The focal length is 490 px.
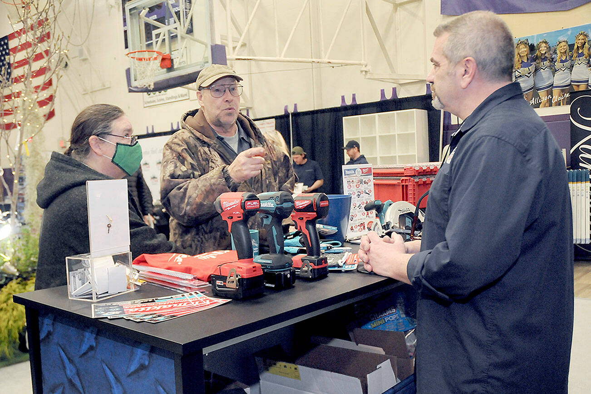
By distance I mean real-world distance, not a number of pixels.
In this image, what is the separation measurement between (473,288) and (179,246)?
1.36 meters

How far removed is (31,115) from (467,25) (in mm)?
4327

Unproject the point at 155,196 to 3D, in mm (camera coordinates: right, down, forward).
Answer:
(-2753, -13, 9586)

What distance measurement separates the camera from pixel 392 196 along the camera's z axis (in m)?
2.50

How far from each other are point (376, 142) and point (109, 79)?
620 centimetres

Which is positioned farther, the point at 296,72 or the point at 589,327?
the point at 296,72

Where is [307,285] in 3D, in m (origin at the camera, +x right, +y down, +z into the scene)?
(0.04, 0.26, 1.42)

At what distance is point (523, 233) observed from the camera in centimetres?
111

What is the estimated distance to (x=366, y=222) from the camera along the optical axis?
2207 mm

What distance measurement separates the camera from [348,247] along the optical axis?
1.96 metres

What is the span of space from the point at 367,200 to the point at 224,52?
389 cm

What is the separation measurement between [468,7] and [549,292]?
615 centimetres

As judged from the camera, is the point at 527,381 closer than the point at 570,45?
Yes

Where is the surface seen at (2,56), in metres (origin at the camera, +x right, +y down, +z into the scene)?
(-5.11, -2.46, 8.47)

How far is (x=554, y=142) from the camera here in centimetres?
117

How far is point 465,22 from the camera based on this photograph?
125 centimetres

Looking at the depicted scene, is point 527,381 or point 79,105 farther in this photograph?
point 79,105

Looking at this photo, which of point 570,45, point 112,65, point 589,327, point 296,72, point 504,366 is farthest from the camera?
point 112,65

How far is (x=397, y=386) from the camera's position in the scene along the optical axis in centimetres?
155

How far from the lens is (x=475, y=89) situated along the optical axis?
1270 millimetres

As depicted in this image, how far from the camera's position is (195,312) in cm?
117

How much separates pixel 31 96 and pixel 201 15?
214 cm

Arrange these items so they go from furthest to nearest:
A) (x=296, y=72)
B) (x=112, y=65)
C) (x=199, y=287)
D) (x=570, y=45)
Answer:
1. (x=112, y=65)
2. (x=296, y=72)
3. (x=570, y=45)
4. (x=199, y=287)
